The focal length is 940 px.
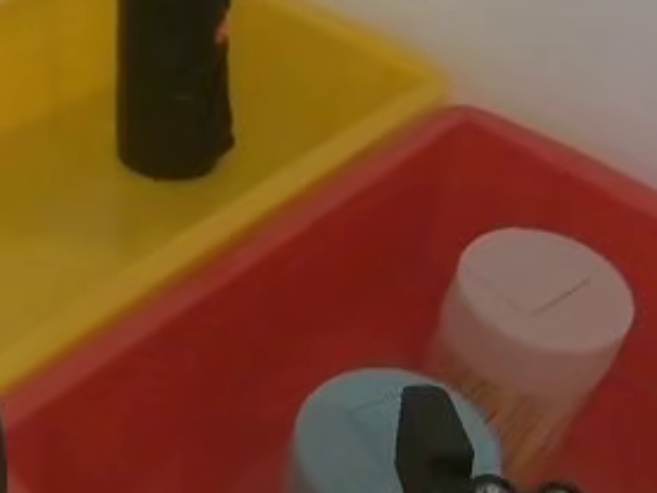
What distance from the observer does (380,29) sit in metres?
0.444

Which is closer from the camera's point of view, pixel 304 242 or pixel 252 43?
pixel 304 242

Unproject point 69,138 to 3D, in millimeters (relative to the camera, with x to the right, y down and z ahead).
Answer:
(-122, -51, 428)

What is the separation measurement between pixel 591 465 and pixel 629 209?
0.088 metres

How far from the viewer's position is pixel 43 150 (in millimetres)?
420

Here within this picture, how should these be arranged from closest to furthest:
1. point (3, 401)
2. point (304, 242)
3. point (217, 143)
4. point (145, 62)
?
point (3, 401), point (304, 242), point (145, 62), point (217, 143)

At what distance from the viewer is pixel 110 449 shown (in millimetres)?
274

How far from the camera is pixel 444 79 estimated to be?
384 millimetres

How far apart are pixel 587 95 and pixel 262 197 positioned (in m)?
0.160

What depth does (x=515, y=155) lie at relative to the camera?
1.165 ft

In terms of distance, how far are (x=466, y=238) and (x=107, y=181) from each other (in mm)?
157

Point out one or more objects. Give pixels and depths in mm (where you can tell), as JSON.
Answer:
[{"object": "pale pink jar", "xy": [541, 314], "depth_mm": 271}, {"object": "blue-lidded jar", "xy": [387, 453]}]

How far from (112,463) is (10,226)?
14.6 cm

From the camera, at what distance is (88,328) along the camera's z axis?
25.8 cm

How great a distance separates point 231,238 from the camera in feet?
0.970

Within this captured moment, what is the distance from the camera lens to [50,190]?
1.319 feet

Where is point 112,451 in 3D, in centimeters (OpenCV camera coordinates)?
(-6.5, 6.2, 27.6)

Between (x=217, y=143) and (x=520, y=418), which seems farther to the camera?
(x=217, y=143)
